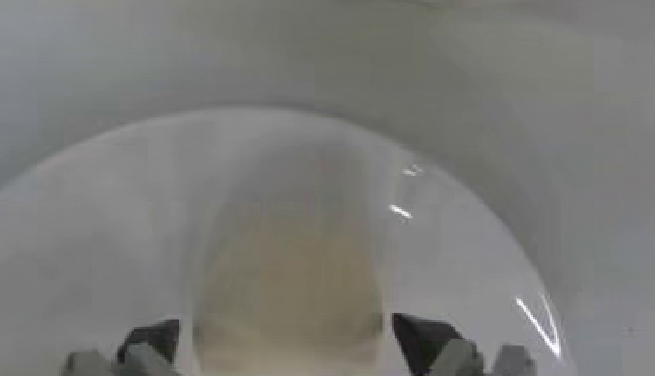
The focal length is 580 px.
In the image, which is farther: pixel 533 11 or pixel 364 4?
pixel 533 11

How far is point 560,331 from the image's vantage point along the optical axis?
0.878 ft

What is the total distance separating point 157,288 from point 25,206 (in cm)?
6.0

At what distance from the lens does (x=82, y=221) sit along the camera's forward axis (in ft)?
0.677

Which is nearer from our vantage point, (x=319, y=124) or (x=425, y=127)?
(x=319, y=124)

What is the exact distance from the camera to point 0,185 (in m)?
0.210

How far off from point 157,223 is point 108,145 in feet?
0.120

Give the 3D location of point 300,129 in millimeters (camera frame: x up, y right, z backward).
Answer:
(23, -11, -228)

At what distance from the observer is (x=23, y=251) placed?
198 millimetres

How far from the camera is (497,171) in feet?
0.956

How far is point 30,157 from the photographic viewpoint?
215 millimetres

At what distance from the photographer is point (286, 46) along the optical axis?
254 mm

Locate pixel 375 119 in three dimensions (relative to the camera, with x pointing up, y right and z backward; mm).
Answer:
(31, 21, -269)

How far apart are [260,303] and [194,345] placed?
32 millimetres

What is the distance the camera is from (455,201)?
252mm

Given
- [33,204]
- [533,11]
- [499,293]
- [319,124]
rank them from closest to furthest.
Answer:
[33,204] → [319,124] → [499,293] → [533,11]

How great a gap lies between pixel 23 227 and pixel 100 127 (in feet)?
0.168

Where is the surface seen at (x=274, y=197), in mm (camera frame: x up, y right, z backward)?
(-4, -22, -235)

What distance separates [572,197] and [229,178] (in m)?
0.183

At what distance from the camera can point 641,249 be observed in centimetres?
32.2

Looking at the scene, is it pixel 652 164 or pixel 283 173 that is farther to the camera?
pixel 652 164

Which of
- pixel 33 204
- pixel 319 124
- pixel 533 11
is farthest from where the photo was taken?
pixel 533 11

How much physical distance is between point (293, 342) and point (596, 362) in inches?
6.60
